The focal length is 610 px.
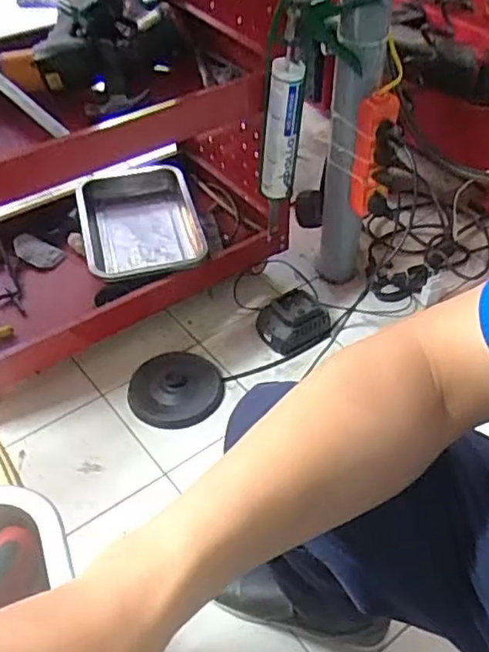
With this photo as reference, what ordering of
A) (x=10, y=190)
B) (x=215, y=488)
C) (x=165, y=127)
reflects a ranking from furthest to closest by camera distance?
(x=165, y=127) > (x=10, y=190) > (x=215, y=488)

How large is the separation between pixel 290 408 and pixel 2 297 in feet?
2.962

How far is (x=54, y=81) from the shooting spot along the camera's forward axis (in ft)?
3.198

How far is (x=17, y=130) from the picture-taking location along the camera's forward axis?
2.961ft

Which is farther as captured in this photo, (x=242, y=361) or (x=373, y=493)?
(x=242, y=361)

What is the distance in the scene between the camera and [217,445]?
0.951 metres

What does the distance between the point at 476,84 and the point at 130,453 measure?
33.04 inches

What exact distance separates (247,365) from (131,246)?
31.5 centimetres

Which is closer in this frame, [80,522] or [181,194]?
[80,522]

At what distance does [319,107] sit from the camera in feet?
4.891

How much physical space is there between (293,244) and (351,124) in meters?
0.344

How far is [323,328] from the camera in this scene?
1.093 meters

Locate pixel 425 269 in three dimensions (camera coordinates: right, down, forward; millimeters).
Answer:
(351, -107, 1187)

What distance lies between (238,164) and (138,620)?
1.038 metres

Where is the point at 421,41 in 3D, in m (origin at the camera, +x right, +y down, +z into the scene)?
(0.300, -0.476, 1.076)

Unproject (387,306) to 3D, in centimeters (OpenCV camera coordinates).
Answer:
(26.7, -3.6, 114.5)

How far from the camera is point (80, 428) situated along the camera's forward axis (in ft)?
3.223

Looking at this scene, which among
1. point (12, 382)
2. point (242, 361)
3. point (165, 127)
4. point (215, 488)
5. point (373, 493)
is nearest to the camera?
point (215, 488)

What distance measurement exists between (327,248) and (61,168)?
1.928 feet

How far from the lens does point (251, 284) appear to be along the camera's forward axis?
1.183 metres

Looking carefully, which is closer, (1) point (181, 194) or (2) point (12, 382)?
(2) point (12, 382)

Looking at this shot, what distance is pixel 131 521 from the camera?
2.953 feet

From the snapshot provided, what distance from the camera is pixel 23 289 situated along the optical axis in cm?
111.9
